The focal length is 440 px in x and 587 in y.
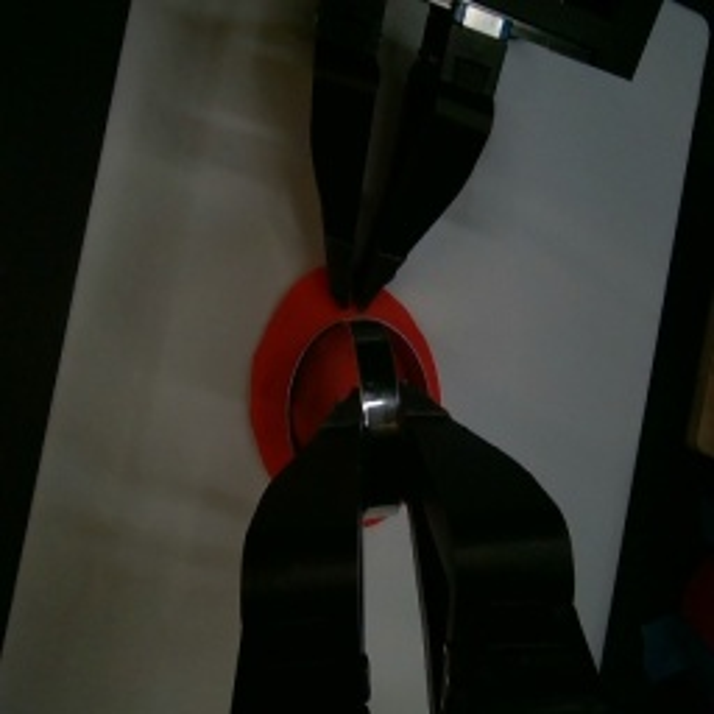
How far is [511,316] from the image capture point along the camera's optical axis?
0.692ft

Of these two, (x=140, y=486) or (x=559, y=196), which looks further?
(x=559, y=196)

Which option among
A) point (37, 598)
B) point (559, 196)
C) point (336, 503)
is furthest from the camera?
point (559, 196)

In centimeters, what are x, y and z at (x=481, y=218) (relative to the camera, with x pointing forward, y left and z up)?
(20.8, -6.1, 5.0)

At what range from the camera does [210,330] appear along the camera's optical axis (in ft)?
0.61

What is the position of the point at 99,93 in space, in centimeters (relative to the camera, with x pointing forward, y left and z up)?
(18.4, 10.9, 8.4)

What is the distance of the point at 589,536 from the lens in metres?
0.22

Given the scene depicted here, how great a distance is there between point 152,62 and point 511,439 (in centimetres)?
20.6

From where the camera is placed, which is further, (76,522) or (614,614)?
(614,614)

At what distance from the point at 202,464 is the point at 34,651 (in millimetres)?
86

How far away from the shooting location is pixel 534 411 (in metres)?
0.21

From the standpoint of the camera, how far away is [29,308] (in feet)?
0.59

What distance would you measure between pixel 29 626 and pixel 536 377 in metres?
0.24

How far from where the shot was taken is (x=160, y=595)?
0.18 m

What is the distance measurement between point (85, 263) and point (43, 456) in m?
0.06

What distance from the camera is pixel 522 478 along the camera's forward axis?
8.4cm

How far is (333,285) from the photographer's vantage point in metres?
0.18

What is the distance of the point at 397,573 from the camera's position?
20.2 cm

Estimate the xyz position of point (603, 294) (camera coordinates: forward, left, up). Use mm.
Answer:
(220, -126, 24)

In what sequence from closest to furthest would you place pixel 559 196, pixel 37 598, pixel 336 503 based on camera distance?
pixel 336 503, pixel 37 598, pixel 559 196

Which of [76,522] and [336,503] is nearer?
[336,503]

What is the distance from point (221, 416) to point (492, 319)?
0.13 meters

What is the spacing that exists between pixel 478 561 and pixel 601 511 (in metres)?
0.19
